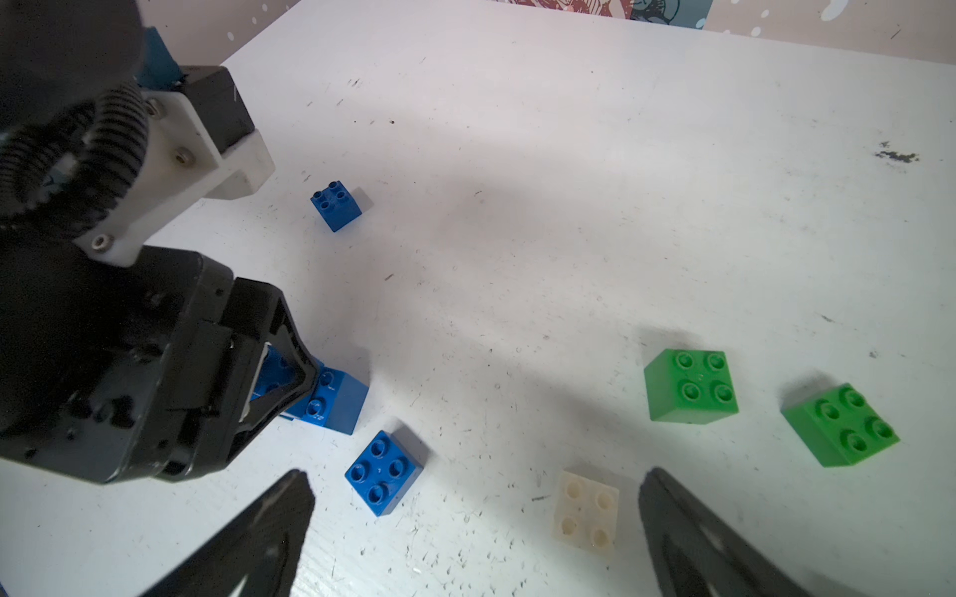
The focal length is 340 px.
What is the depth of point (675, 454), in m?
0.20
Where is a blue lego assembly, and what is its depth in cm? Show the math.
Pixel: (383, 473)
Endpoints: (359, 456), (404, 493)
Span in pixels = sqrt((404 - 359)**2 + (493 - 456)**2) = 58 px
True span ~ 3.4 cm
Distance from the camera = focal length * true span / span in pixels = 340 * 3.4 / 58 = 19.9 cm
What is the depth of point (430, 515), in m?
0.20
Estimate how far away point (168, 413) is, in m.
0.10
